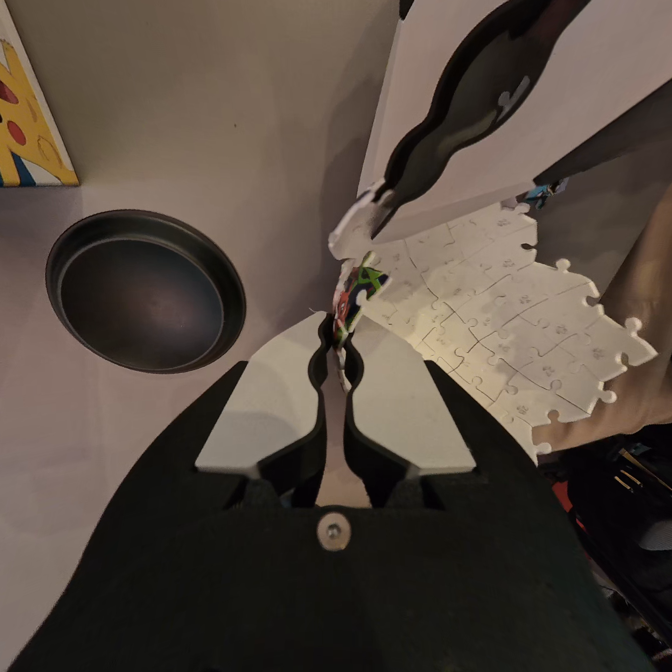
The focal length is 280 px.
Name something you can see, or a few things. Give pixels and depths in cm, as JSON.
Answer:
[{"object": "curved puzzle shell", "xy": [509, 327], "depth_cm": 15.5}, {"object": "grey table", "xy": [182, 109], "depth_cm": 11.9}]

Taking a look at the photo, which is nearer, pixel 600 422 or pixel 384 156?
pixel 384 156

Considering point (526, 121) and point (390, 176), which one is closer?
point (526, 121)

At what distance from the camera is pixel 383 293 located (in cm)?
16.5

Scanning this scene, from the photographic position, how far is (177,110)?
0.119m

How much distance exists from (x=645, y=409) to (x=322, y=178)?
1.377 feet

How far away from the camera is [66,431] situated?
0.176m

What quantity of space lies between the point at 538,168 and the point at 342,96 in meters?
0.096

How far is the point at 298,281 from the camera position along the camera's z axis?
165 millimetres

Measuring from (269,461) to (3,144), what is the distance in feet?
0.414

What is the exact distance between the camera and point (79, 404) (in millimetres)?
170

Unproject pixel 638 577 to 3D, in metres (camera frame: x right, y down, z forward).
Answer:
(0.947, 0.757, 0.883)

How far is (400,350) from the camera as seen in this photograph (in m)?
0.099

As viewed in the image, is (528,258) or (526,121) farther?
(528,258)

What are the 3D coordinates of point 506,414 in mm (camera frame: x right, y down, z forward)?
(93, 43, 154)

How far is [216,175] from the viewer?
0.133 metres

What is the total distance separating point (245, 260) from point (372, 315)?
0.079 metres

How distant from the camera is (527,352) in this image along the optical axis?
15.1 centimetres
